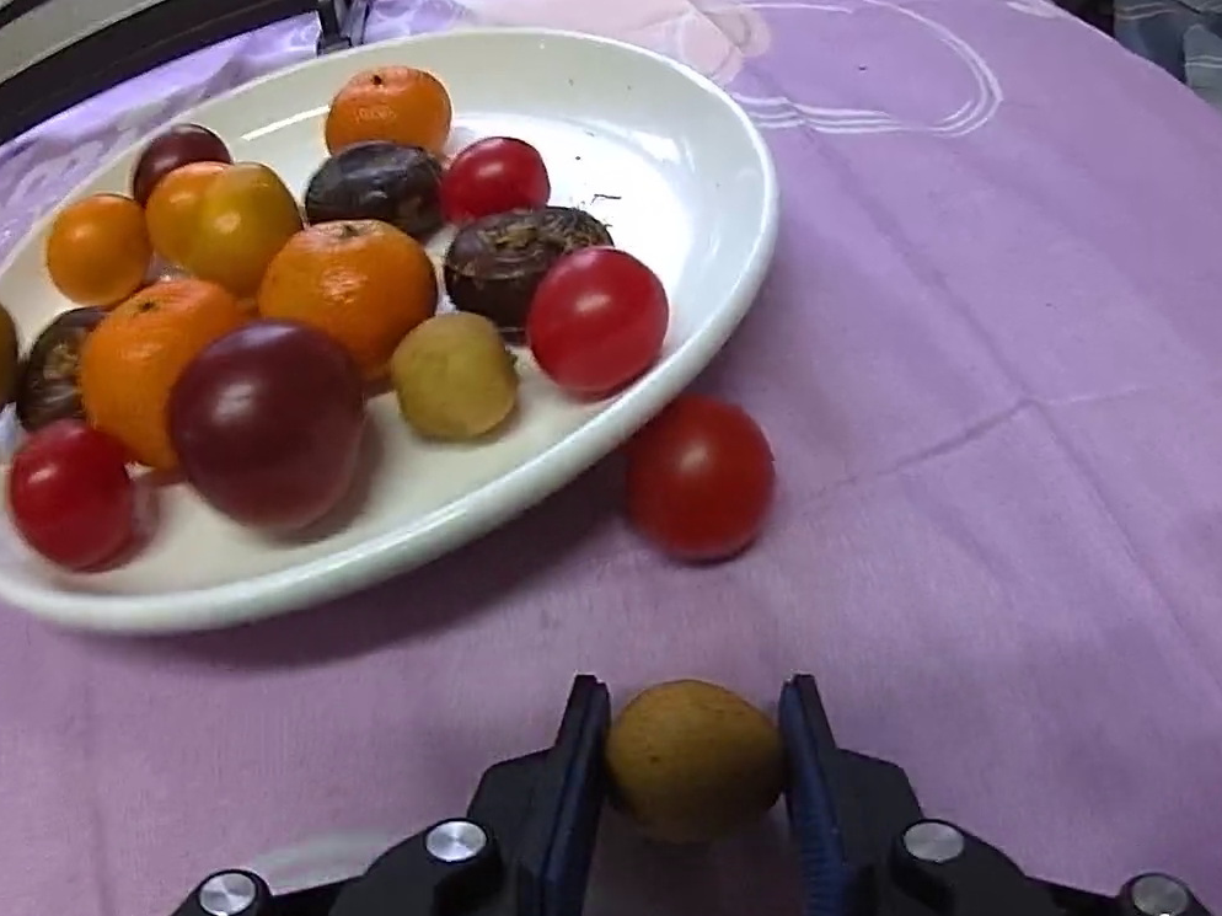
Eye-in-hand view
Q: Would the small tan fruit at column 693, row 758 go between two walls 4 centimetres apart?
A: yes
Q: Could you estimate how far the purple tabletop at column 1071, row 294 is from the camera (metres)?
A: 0.204 metres
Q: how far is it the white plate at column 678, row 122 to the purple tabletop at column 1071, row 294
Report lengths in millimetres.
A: 133 millimetres
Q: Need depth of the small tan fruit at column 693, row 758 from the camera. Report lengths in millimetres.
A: 103 millimetres
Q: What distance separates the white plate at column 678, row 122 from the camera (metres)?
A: 0.215 metres
